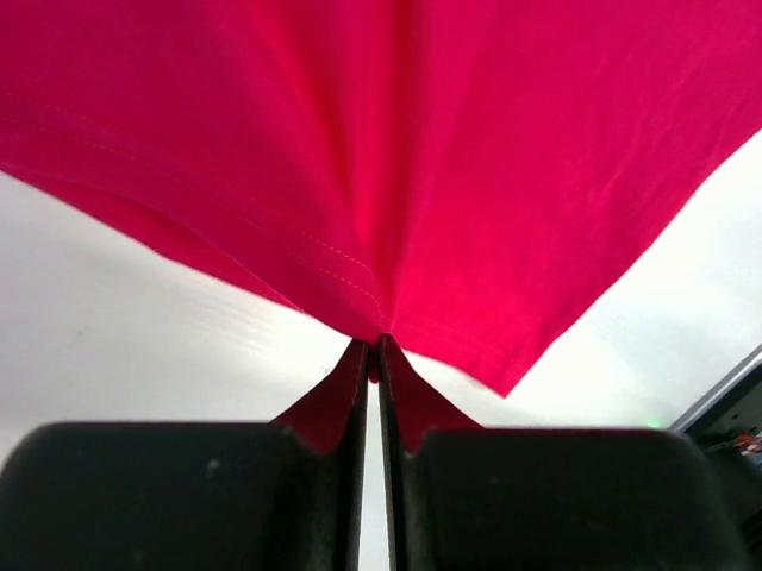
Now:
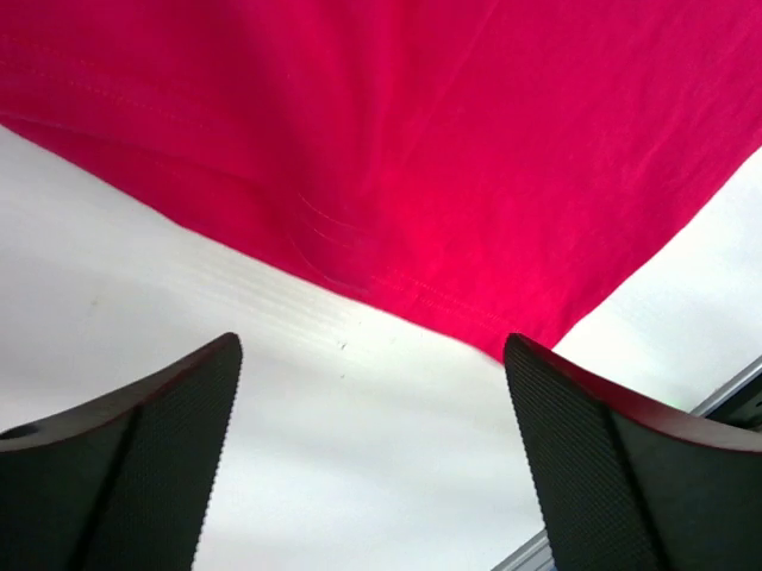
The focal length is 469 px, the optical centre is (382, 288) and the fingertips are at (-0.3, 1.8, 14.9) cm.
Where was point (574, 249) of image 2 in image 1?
[547, 271]
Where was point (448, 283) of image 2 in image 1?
[427, 307]
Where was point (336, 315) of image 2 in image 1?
[318, 340]
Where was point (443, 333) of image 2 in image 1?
[424, 355]
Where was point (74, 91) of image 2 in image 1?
[72, 142]
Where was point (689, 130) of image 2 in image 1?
[648, 156]
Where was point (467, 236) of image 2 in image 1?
[444, 261]
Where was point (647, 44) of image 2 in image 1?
[603, 80]
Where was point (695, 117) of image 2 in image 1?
[653, 144]
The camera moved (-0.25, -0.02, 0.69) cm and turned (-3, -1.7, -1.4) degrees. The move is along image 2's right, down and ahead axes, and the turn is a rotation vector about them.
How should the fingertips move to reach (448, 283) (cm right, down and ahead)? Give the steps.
Match in image 1: (427, 307)
Lens distortion: small
Corrected for the turn = (427, 307) rotated by (3, 1.7, 1.4) degrees = (441, 284)
Shift in x = 441 - 448 = -7 px, too small to triangulate
Depth ≈ 22.3 cm
Right of the camera = (x - centre x) · depth / focal length = (448 - 382) · 22.3 / 469 = 3.1 cm
Down from the camera = (y - centre y) · depth / focal length = (283 - 288) · 22.3 / 469 = -0.2 cm
Offset = (right, down, depth) - fingertips = (3.1, -0.2, 22.3) - (-0.3, 1.8, 14.9) = (3.4, -2.0, 7.4) cm
Is that point where the fingertips would close? no
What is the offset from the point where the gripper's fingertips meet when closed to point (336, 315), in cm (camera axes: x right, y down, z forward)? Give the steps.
Match in image 1: (318, 340)
Lens distortion: small
Corrected for the turn = (318, 340) rotated by (3, 1.7, 1.4) degrees = (331, 314)
Shift in x = 331 - 336 = -5 px, too small to triangulate
Depth ≈ 22.1 cm
Right of the camera = (x - centre x) · depth / focal length = (336 - 382) · 22.1 / 469 = -2.2 cm
Down from the camera = (y - centre y) · depth / focal length = (315 - 288) · 22.1 / 469 = 1.3 cm
Offset = (right, down, depth) - fingertips = (-2.2, 1.3, 22.1) - (-0.3, 1.8, 14.9) = (-1.9, -0.5, 7.2) cm
Is that point where the fingertips would close? no
